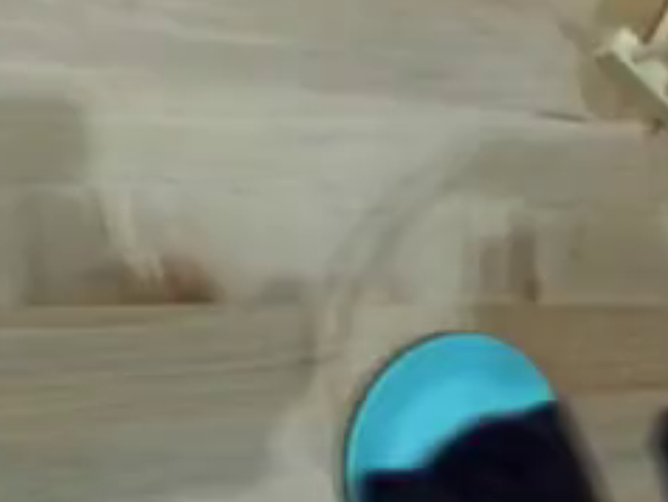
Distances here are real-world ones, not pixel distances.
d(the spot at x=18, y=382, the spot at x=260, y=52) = 17 centimeters
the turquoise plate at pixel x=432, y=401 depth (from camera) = 46 centimeters
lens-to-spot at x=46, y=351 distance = 40 centimeters
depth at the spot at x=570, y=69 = 50 centimeters
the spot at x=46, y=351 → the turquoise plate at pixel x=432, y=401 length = 17 centimeters
